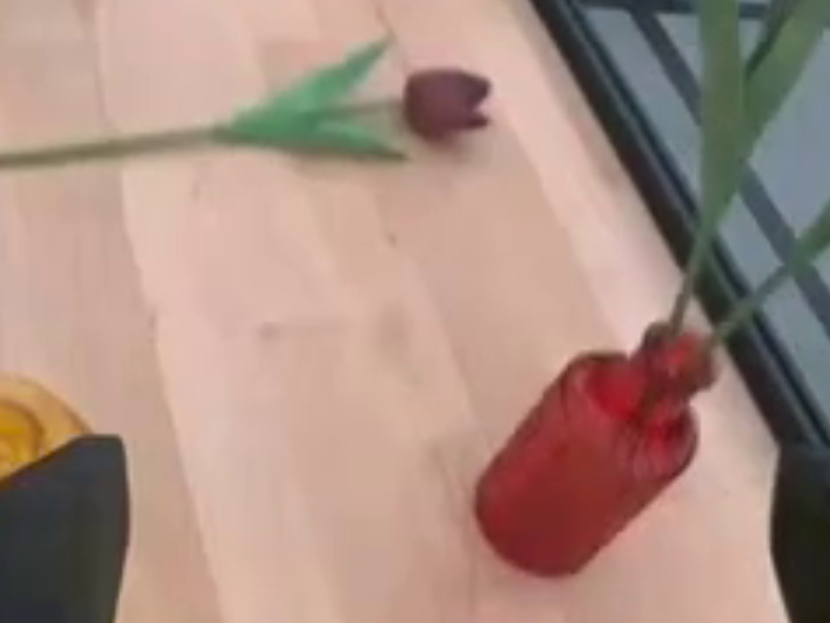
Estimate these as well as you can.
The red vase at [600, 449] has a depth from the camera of 0.417 m.
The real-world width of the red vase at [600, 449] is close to 0.056 m.
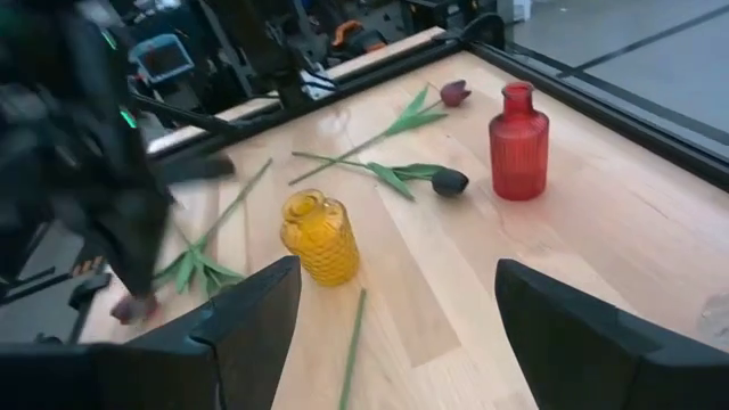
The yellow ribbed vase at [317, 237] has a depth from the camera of 0.355 m.
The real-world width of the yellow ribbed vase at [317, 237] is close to 0.065 m.
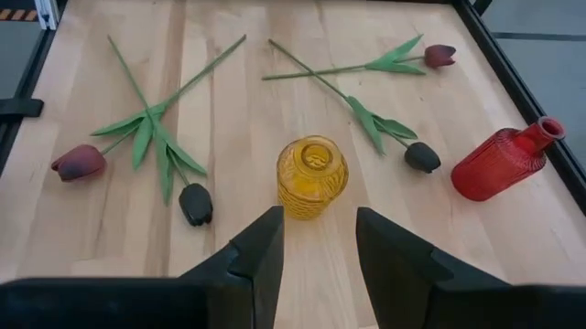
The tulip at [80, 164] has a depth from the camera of 0.314 m.
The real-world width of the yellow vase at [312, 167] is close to 0.068 m.
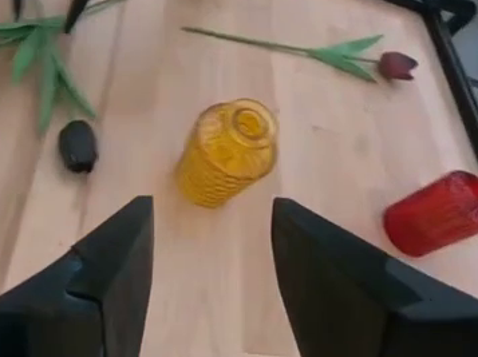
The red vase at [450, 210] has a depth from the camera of 0.390 m.
